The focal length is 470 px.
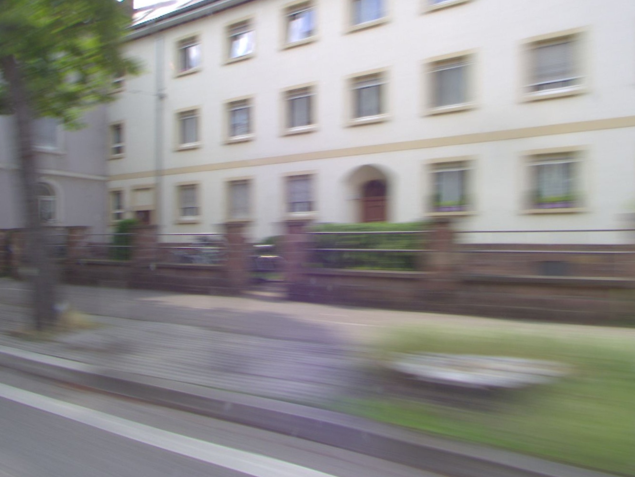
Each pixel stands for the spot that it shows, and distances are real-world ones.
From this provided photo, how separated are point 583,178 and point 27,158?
1260cm

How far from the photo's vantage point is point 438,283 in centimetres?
833

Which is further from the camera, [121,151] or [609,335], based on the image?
[121,151]

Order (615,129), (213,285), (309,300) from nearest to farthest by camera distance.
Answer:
(309,300) → (213,285) → (615,129)

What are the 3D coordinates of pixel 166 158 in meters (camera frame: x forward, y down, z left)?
(20.06, -3.31, 6.55)

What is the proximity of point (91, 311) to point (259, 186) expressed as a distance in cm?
967

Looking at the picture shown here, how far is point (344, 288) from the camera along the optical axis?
9106mm

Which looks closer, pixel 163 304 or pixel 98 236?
pixel 163 304

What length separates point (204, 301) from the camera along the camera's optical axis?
984 centimetres

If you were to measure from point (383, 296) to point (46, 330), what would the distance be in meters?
5.60

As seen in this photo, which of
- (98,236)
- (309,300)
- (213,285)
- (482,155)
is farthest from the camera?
(98,236)

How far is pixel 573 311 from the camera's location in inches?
287

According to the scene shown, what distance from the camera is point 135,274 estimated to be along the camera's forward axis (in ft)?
39.9

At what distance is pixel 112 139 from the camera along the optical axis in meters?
22.0

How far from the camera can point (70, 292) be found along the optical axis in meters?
11.4

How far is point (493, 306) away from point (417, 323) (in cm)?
140

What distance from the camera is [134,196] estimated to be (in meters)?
21.1

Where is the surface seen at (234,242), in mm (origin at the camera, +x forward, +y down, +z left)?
(10512, 93, 1893)

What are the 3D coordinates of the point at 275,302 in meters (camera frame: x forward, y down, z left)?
(9.59, 1.27, 0.87)

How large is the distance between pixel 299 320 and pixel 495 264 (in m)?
7.84

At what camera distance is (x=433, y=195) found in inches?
572

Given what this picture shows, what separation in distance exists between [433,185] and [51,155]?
52.0ft

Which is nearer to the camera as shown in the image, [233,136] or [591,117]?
[591,117]
